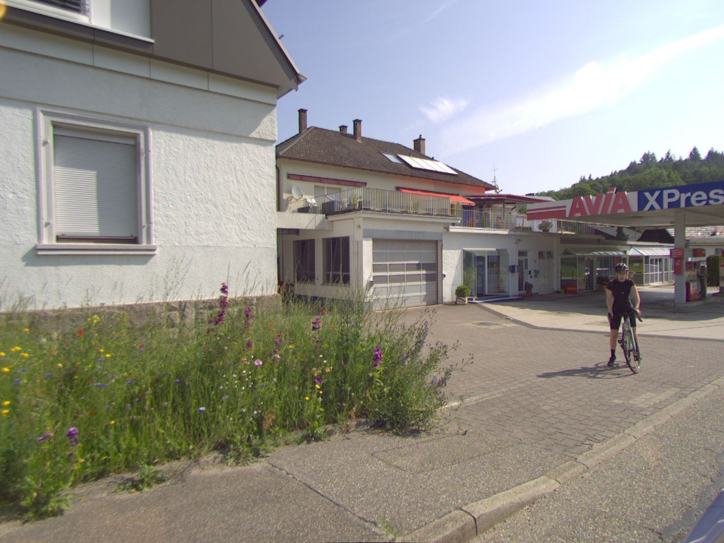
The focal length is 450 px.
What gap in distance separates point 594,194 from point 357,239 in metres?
12.7

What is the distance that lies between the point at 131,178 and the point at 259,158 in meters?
1.96

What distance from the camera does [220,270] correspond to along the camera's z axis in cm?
724

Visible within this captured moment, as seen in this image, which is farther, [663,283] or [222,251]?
[663,283]

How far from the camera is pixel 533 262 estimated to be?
2676cm

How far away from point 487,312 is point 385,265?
4.73 meters

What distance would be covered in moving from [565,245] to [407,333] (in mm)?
20356

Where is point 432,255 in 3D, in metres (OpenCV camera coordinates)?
(3.41, -0.75, 21.53)

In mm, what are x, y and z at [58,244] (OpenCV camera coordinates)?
(-3949, -346, 5978)

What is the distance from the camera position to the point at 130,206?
669cm

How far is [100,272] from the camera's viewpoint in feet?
20.7

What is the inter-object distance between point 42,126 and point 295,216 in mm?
13191

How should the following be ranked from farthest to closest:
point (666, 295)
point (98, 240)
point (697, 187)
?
point (666, 295)
point (697, 187)
point (98, 240)

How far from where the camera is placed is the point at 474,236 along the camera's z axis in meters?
23.1

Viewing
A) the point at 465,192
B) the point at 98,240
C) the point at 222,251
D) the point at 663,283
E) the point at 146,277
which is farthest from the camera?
the point at 663,283

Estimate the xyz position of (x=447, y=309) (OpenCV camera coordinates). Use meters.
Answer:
(3.66, 1.54, 18.99)

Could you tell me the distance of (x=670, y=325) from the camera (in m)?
13.3

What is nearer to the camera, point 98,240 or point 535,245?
point 98,240

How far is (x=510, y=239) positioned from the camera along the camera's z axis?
2509cm

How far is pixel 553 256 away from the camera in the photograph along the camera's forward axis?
2826 cm

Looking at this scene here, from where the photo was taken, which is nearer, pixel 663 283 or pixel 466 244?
pixel 466 244

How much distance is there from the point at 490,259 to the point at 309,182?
10.9m

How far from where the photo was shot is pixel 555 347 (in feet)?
31.7
